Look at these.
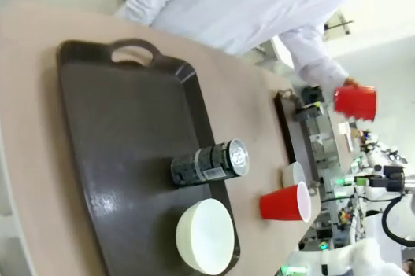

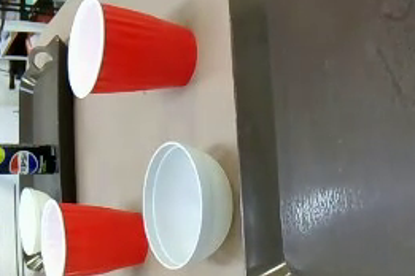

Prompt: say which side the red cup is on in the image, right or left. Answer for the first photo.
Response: right

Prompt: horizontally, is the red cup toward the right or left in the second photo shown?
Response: left

